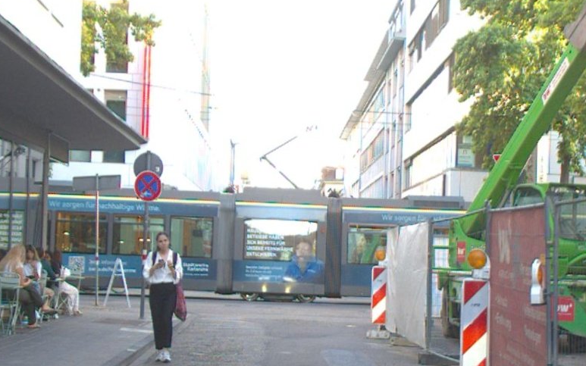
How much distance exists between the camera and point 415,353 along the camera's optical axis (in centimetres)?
1906

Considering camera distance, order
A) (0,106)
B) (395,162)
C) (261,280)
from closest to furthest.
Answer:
(0,106) < (261,280) < (395,162)

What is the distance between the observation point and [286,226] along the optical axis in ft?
128

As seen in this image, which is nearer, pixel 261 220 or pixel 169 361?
pixel 169 361

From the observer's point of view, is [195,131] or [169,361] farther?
[195,131]

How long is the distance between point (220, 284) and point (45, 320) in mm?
17767

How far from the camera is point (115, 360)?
51.3ft

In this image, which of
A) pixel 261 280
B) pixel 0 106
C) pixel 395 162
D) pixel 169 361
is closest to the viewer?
pixel 169 361

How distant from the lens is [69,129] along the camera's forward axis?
2474cm

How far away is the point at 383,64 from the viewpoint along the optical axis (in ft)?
262

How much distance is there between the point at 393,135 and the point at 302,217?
39.4 meters

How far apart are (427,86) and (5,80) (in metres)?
45.4

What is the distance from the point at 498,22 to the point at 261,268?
547 inches

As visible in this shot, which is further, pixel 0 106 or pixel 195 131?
pixel 195 131

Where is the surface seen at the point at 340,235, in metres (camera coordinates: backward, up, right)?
(-39.13, -1.59, 1.53)

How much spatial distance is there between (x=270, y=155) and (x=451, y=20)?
1489 cm

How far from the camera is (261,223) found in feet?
128

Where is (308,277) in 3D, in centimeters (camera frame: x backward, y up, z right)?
(-3891, -288, 50)

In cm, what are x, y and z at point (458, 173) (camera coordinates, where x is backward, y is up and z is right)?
(-5009, 39, 679)

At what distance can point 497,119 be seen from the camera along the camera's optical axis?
46137 millimetres

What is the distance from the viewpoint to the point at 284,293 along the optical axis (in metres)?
39.1

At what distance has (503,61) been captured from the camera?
43180 mm

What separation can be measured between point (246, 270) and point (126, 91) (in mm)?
13866
